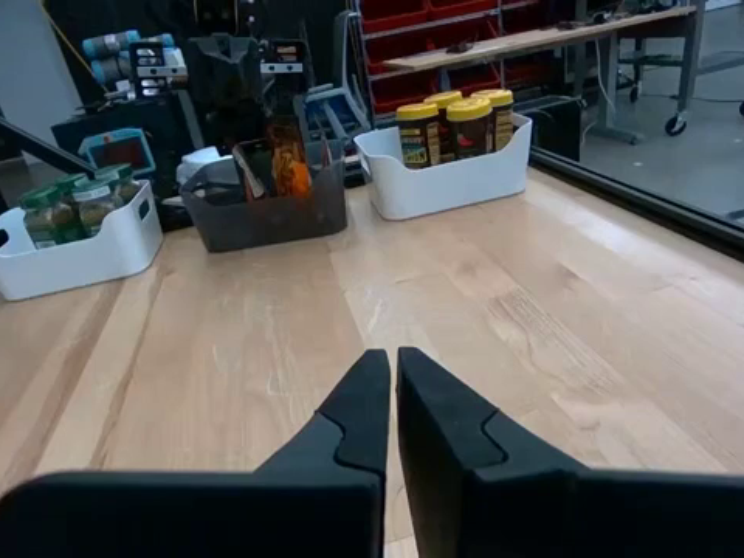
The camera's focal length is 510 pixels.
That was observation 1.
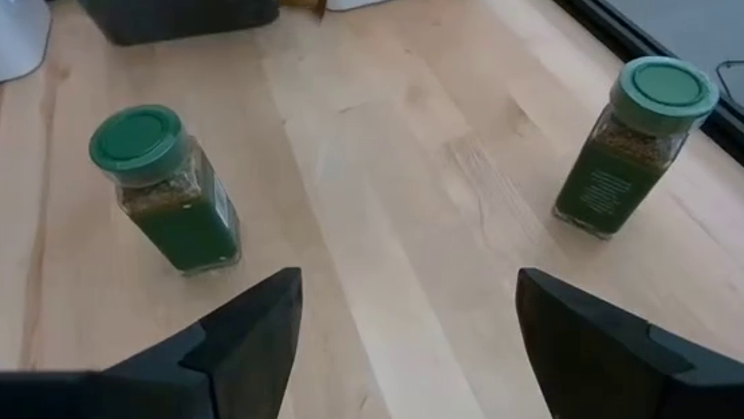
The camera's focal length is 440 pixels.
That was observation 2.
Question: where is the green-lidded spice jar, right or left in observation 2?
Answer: Right

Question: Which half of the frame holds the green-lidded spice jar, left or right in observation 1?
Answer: Left

